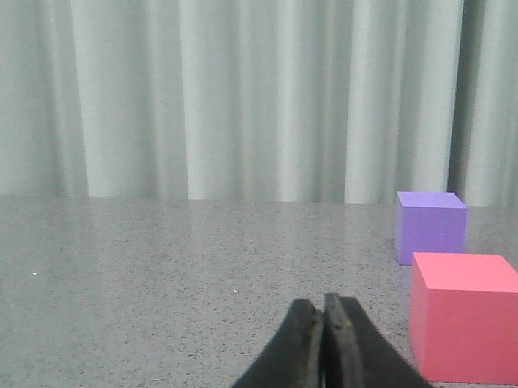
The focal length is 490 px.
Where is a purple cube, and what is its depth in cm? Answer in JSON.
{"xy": [432, 218], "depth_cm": 46.8}
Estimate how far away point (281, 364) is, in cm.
8.6
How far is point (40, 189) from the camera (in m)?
0.748
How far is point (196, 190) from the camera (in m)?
0.721
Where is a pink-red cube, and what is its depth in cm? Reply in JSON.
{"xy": [472, 301], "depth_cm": 28.0}
